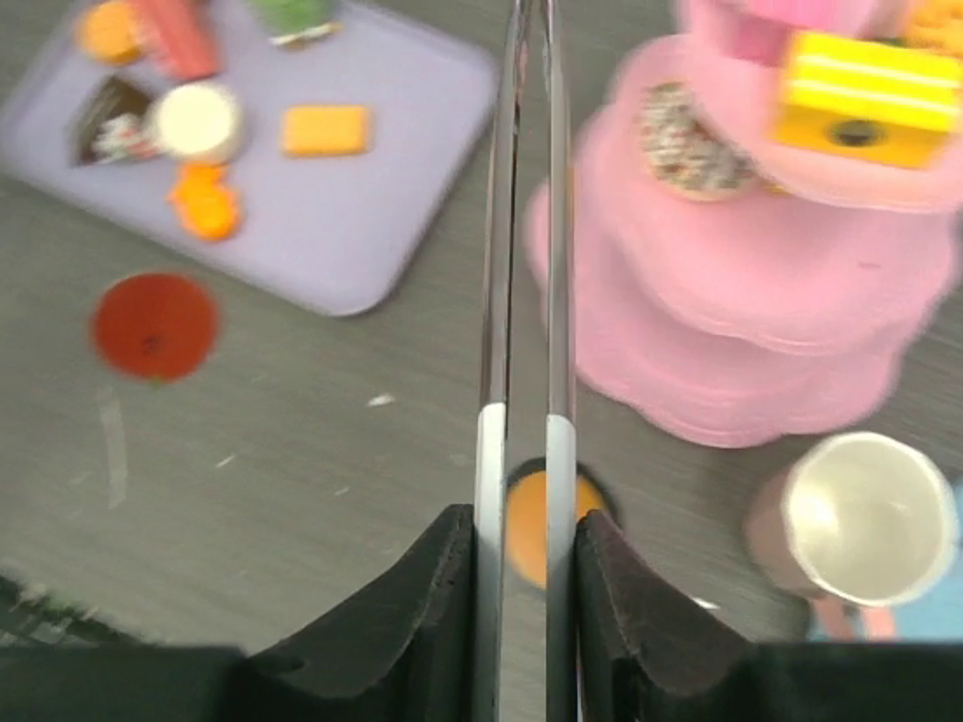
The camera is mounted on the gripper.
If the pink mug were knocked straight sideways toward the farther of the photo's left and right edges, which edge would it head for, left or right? left
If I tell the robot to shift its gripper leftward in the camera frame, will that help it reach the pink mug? no
